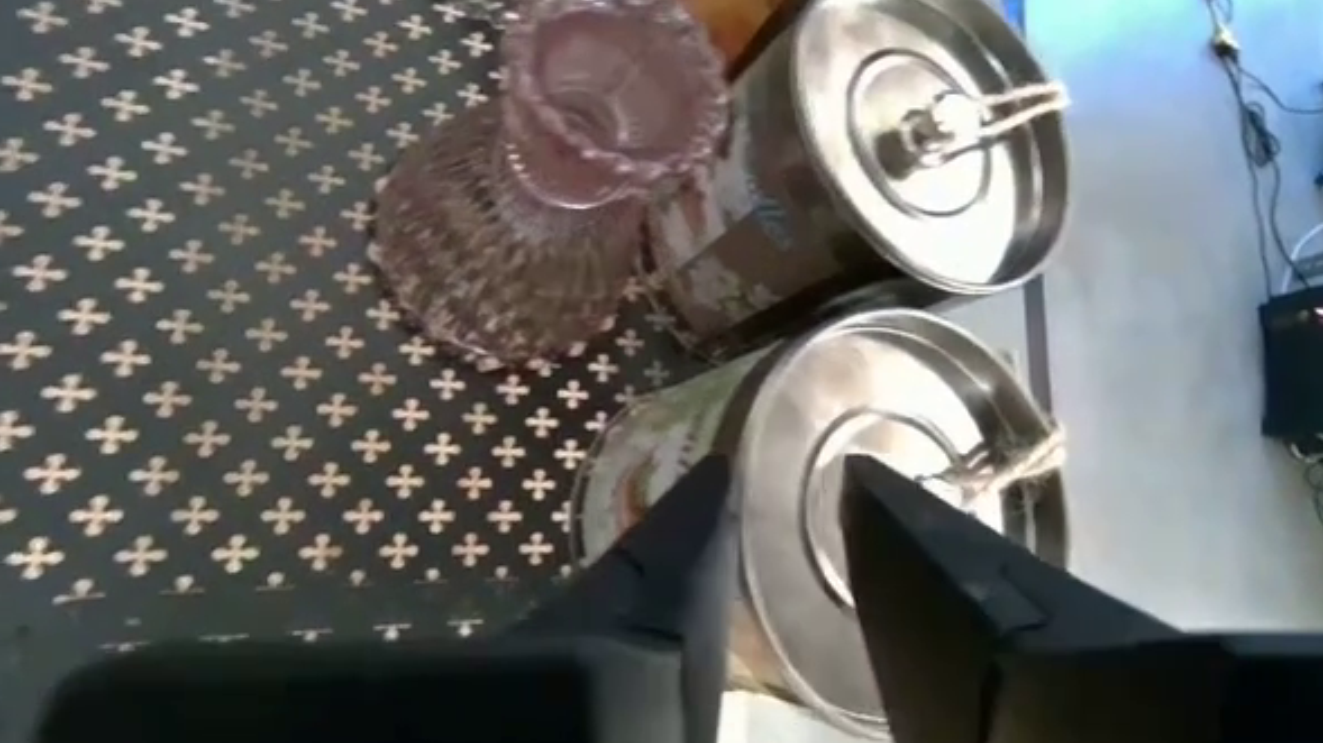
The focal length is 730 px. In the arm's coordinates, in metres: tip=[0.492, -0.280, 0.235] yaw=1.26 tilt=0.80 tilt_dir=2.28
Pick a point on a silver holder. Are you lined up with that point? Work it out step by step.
Silver holder: pixel (803, 434)
Going straight down, the gripper lands at: (789, 484)
Offset right in the picture ≈ 0.003 m
Offset up in the picture ≈ 0.007 m
Picture right, in the arm's axes = (cos(yaw), sin(yaw)) = (cos(1.26), sin(1.26)) = (0.306, 0.952)
Picture up, in the arm's axes = (-sin(yaw), cos(yaw)) = (-0.952, 0.306)
Move = offset right × picture right + offset up × picture up = 0.003 × (0.306, 0.952) + 0.007 × (-0.952, 0.306) = (-0.006, 0.005) m
New position = tip + move = (0.492, -0.280) + (-0.006, 0.005) = (0.486, -0.275) m
Length of the move = √((-0.006)² + 0.005²) = 0.008 m
Lined up (within 0.02 m)? 0.008 < 0.02, so yes
